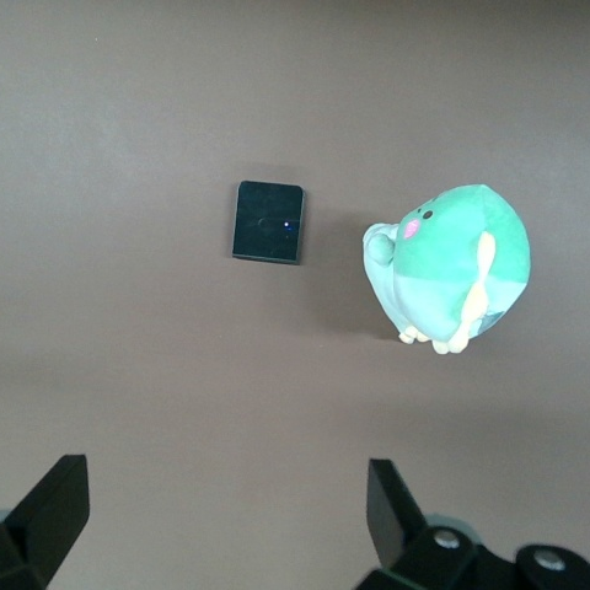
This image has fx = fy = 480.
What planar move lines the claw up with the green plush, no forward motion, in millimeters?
right by 151 mm, up by 57 mm
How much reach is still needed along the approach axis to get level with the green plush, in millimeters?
198 mm
